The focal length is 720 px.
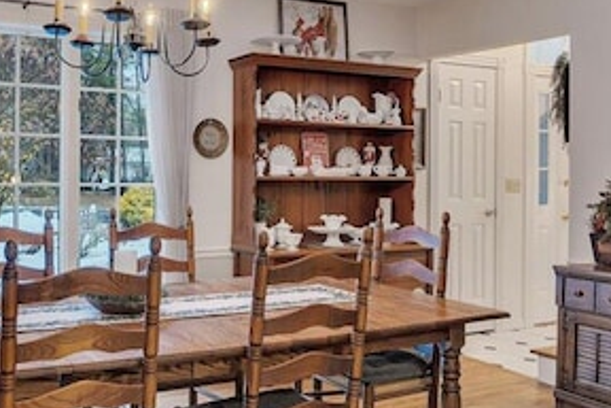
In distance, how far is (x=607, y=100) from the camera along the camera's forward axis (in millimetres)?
4617

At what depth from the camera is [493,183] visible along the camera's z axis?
20.4 feet

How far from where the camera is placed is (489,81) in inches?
242

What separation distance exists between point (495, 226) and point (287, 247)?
7.25 ft

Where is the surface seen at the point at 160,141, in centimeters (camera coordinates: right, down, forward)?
(-91, -39, 440)

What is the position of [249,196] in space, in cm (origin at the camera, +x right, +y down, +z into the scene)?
(-38, -5, 470)

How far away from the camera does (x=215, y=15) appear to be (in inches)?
185

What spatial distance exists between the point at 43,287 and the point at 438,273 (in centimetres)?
196

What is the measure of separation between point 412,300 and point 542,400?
1.84 metres

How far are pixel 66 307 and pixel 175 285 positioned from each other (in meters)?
0.67

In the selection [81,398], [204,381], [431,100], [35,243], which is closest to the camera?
[81,398]

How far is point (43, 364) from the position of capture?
76.9 inches

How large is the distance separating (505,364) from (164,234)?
2.98m

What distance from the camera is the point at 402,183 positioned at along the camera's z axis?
5503mm

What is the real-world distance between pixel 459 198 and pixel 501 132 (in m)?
0.71

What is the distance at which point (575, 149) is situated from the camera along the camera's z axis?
4807mm

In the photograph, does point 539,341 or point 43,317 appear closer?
point 43,317

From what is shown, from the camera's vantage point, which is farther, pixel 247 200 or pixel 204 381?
pixel 247 200

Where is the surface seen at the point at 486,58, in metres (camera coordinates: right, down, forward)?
(1.41, -1.17, 6.11)

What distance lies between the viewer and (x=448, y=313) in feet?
9.67

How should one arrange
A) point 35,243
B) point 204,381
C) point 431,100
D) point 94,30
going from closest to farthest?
point 204,381
point 35,243
point 94,30
point 431,100

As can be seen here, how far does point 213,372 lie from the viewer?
2.48 m
